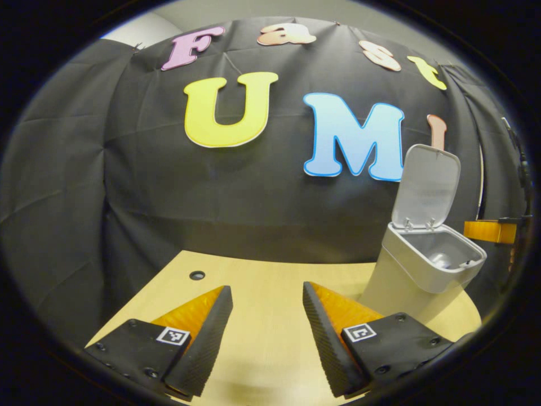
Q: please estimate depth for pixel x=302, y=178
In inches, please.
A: 21.6
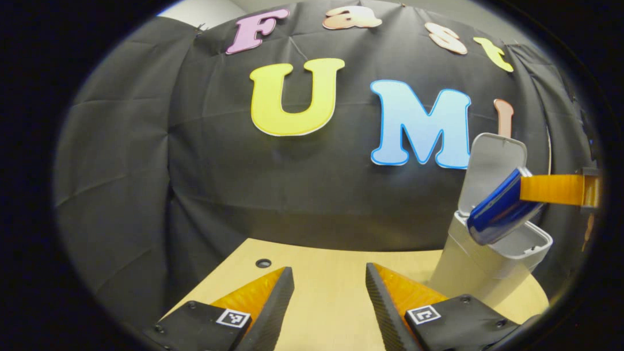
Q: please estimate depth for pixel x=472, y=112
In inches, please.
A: 15.9
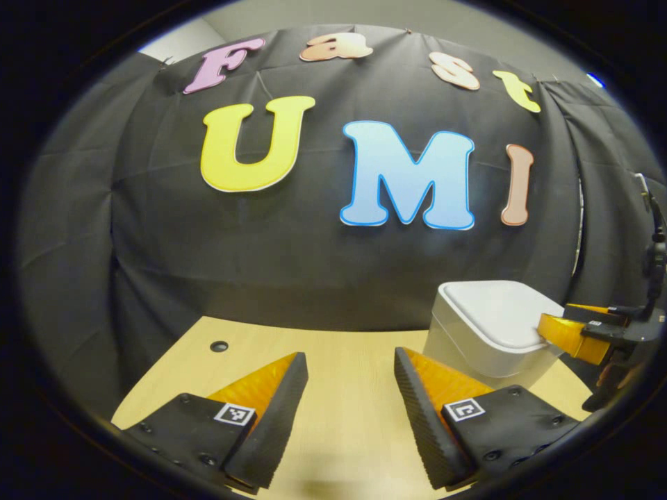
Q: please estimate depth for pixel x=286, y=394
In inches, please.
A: 3.6
